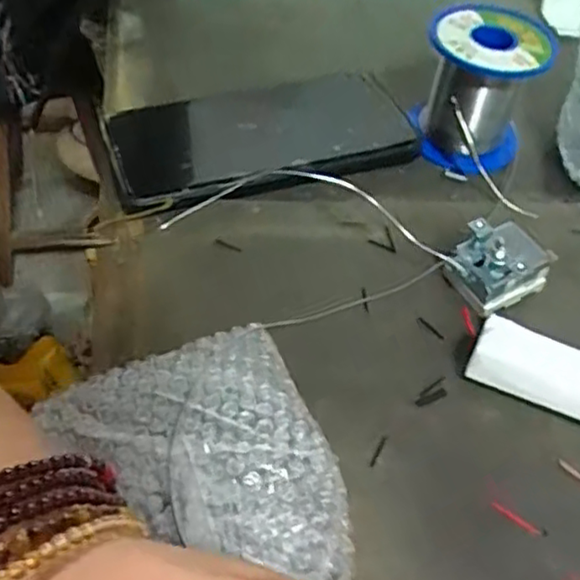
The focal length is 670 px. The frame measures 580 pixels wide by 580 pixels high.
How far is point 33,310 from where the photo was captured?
107.7 centimetres

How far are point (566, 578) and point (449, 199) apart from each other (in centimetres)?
20.0

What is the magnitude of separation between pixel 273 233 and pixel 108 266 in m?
0.081

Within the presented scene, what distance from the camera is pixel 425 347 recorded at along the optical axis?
0.971 ft

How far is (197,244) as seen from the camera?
31.6 cm

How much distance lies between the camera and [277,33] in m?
0.495

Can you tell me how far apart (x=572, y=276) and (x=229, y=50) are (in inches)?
11.45

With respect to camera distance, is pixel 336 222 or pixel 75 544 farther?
pixel 336 222

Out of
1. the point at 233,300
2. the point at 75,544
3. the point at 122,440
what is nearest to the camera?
the point at 75,544

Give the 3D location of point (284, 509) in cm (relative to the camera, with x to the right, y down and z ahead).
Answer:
(-0.2, 7.0, 21.3)

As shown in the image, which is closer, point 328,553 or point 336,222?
point 328,553

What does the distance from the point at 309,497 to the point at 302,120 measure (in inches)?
11.13

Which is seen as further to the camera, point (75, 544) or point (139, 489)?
point (139, 489)

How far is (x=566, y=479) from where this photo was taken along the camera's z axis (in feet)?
0.856

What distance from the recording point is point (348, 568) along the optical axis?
208 mm

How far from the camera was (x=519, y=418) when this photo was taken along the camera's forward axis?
0.274 metres

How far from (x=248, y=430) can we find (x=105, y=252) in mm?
123

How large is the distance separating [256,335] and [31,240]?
35.93 inches

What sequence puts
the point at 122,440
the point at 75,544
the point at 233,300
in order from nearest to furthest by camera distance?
the point at 75,544 < the point at 122,440 < the point at 233,300

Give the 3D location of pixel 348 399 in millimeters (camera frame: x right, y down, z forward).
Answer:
(24, 44, 273)

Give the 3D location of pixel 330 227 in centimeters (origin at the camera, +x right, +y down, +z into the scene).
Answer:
(2.0, -3.2, 33.7)

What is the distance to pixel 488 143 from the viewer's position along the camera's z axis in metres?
0.389

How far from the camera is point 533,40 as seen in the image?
14.37 inches
